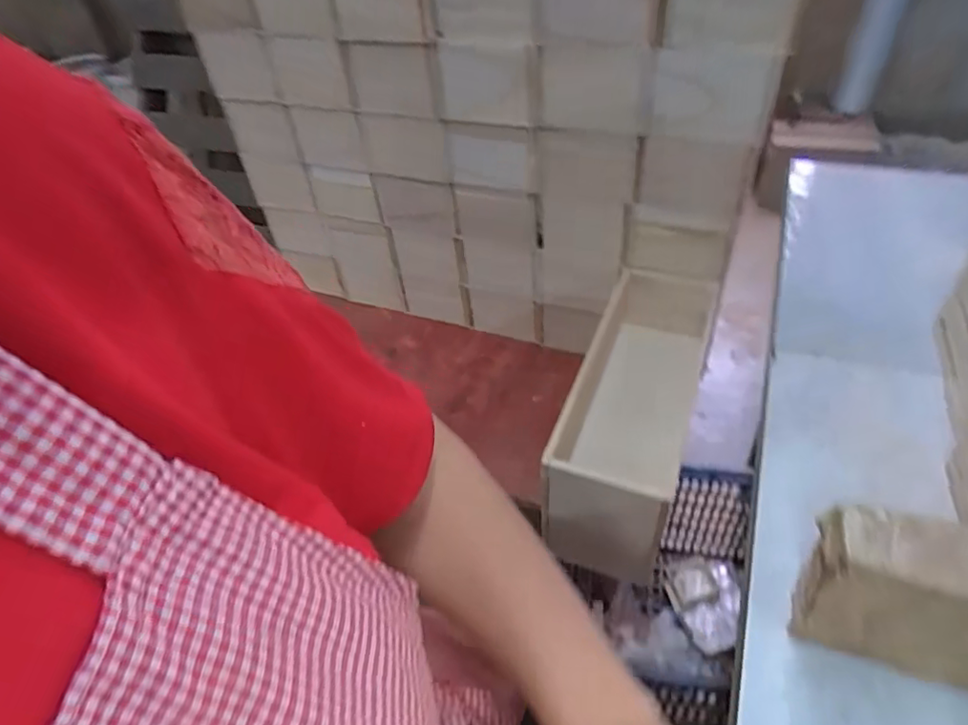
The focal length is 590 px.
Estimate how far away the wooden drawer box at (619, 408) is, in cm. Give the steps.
Edge pixels: (655, 273), (589, 570)
Physical size ≈ 37.5 cm
Apparent size = √((655 - 589)² + (570 - 273)²) = 304 px
Depth = focal length · physical size / apparent size = 590 · 37.5 / 304 = 72.8 cm
